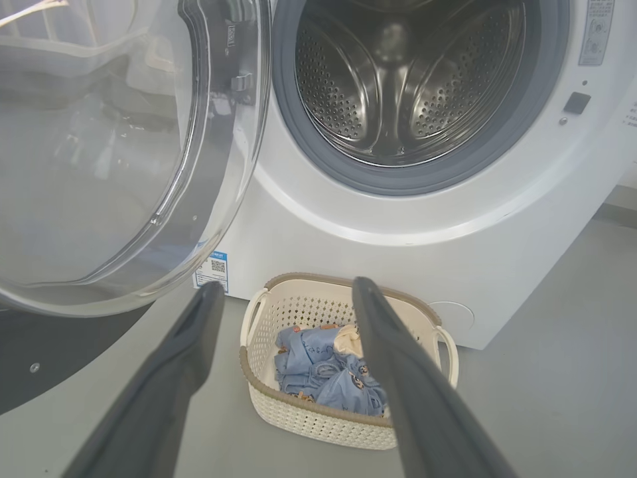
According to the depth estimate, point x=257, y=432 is 46.9 cm from the camera.
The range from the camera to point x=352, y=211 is 50.1 cm.
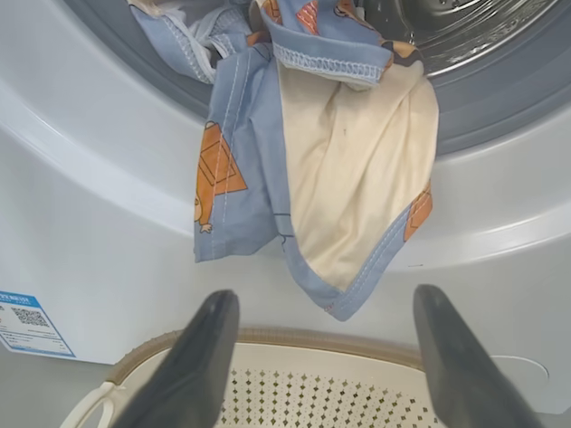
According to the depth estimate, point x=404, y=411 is 37.2 cm from the camera.
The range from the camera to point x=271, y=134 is 23.0 cm.
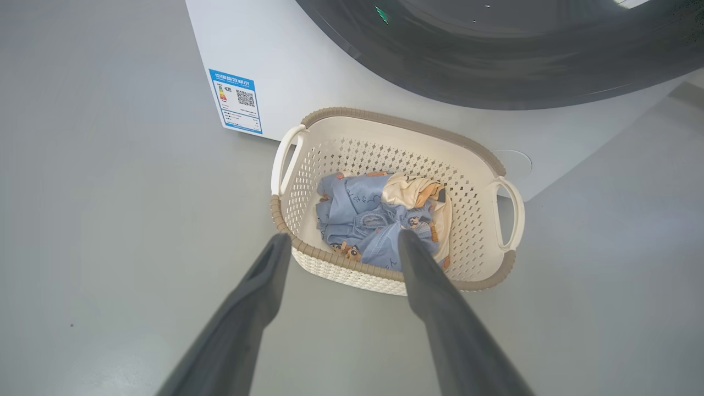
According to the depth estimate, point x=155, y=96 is 51.2 cm from the camera.
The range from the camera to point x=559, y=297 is 42.8 cm.
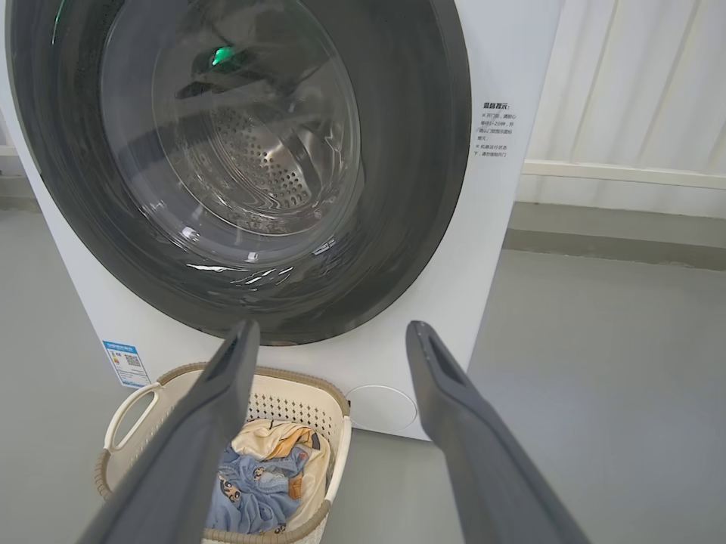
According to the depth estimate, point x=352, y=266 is 39.1 cm from the camera.
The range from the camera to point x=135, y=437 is 44.7 cm.
